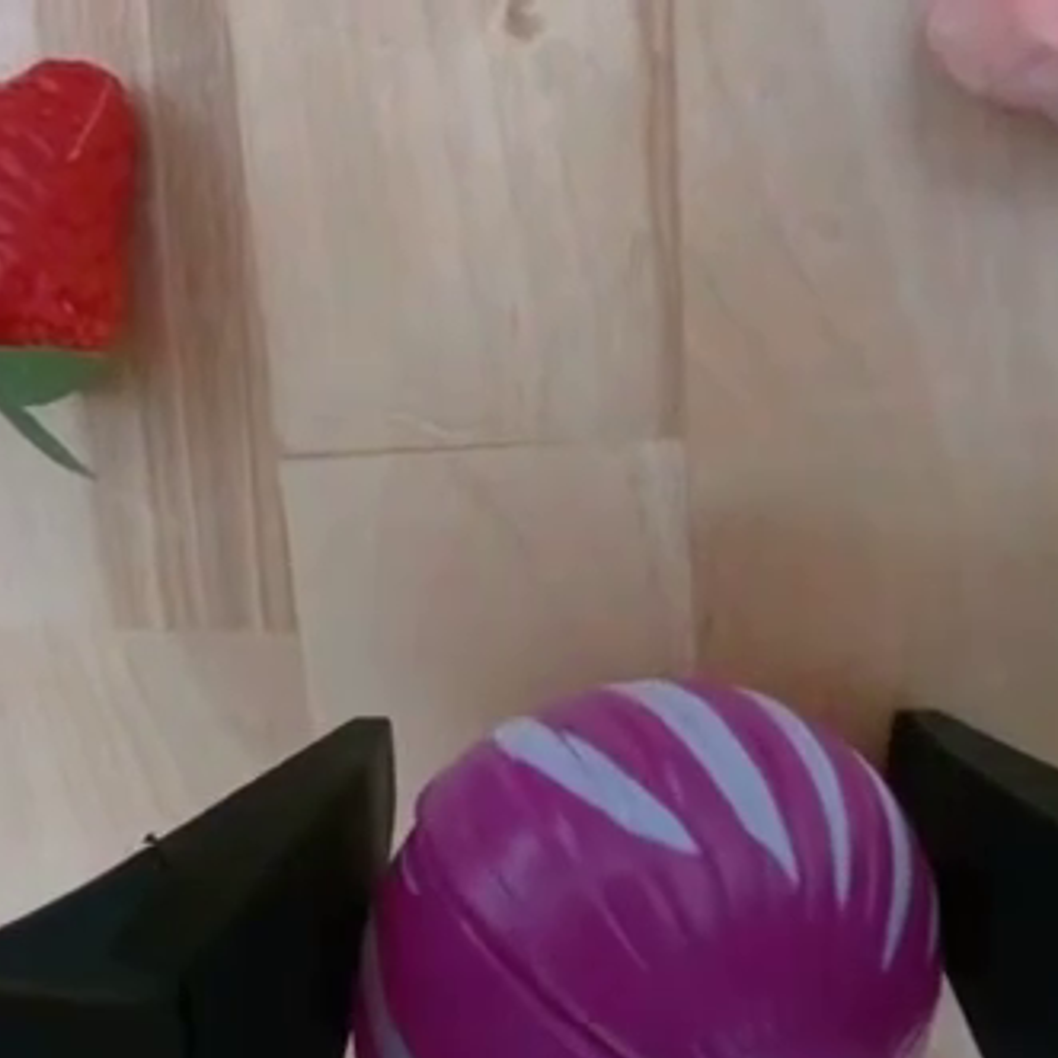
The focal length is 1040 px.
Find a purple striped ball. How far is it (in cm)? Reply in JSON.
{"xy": [653, 912], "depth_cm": 7.6}
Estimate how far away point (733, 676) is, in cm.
11.1
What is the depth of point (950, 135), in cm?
9.4
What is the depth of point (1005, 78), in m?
0.077
